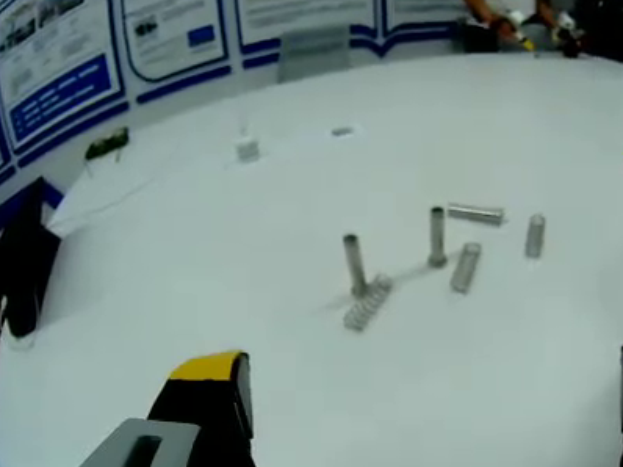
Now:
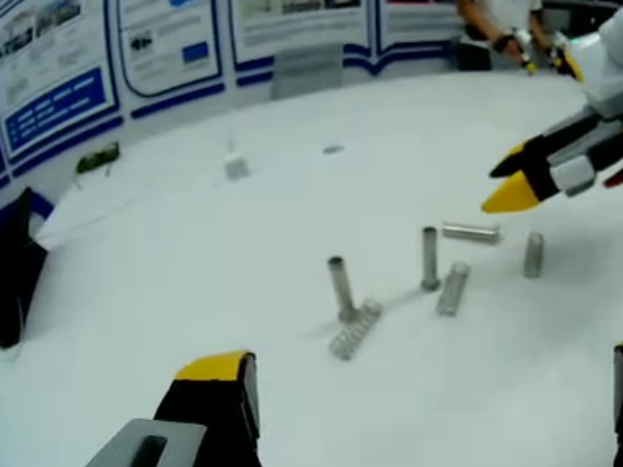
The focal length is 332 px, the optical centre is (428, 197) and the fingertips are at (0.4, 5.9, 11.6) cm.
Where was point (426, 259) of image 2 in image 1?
[434, 237]
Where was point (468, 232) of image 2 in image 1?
[474, 213]
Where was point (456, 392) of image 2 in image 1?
[463, 363]
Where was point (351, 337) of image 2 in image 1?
[363, 310]
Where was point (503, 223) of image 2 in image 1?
[507, 205]
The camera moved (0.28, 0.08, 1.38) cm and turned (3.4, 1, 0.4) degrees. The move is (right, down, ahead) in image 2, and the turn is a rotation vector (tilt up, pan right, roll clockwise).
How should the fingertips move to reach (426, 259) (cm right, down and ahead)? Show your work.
Match in image 1: (434, 237)
Lens distortion: small
Without the rotation = (434, 237) rotated by (-3.4, -1, -0.4) degrees = (429, 257)
Disparity in x = 429 - 426 = 3 px, too small to triangulate
Depth ≈ 25.8 cm
Right of the camera = (x - centre x) · depth / focal length = (426 - 428) · 25.8 / 332 = -0.2 cm
Down from the camera = (y - centre y) · depth / focal length = (259 - 197) · 25.8 / 332 = 4.8 cm
Offset = (right, down, depth) - fingertips = (-0.2, 4.8, 25.8) - (0.4, 5.9, 11.6) = (-0.6, -1.1, 14.2) cm
Between the fingers? no
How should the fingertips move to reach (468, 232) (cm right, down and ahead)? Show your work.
Match in image 1: (474, 213)
Lens distortion: small
Without the rotation = (474, 213) rotated by (-3.4, -1, -0.4) degrees = (468, 232)
Disparity in x = 468 - 468 = 0 px, too small to triangulate
Depth ≈ 33.3 cm
Right of the camera = (x - centre x) · depth / focal length = (468 - 428) · 33.3 / 332 = 4.0 cm
Down from the camera = (y - centre y) · depth / focal length = (232 - 197) · 33.3 / 332 = 3.5 cm
Offset = (right, down, depth) - fingertips = (4.0, 3.5, 33.3) - (0.4, 5.9, 11.6) = (3.6, -2.4, 21.7) cm
Between the fingers? no
